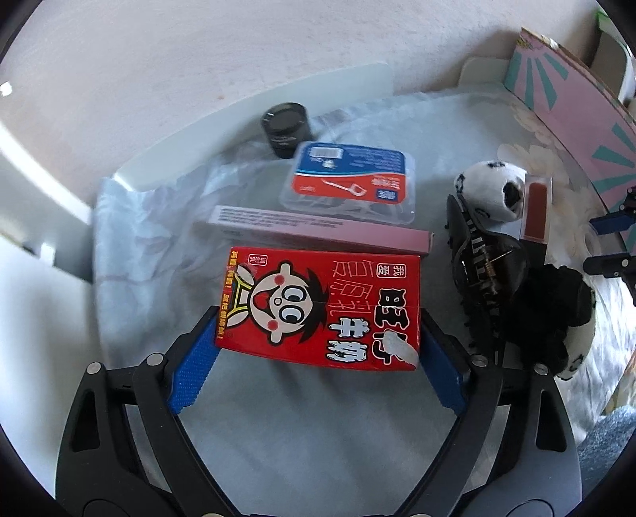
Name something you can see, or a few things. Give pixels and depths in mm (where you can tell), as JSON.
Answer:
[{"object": "pink flat box", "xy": [318, 231], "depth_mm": 122}, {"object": "red milk carton", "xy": [318, 306], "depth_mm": 98}, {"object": "black jar", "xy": [284, 127], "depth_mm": 153}, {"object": "clear floss-pick box", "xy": [350, 182]}]

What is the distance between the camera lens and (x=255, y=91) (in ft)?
0.544

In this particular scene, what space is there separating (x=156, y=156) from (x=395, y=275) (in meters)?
0.214

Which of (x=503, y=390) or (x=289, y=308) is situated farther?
(x=289, y=308)

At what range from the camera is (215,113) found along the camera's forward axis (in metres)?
0.166

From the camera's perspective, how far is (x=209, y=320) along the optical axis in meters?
0.099

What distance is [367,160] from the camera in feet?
0.457

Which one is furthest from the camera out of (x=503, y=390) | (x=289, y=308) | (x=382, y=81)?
(x=382, y=81)

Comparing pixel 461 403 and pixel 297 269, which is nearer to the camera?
pixel 461 403

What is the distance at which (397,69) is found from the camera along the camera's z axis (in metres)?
0.186

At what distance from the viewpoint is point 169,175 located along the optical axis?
0.634ft

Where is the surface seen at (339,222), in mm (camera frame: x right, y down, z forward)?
(11, -16, 123)

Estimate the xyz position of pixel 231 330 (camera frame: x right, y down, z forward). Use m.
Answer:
(-0.038, 0.034, 0.099)

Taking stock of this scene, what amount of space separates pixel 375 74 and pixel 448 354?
0.241m

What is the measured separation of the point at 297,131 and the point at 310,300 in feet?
0.390

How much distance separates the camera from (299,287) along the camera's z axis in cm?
10.2

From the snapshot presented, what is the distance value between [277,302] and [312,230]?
0.042 meters

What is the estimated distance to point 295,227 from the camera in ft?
0.408
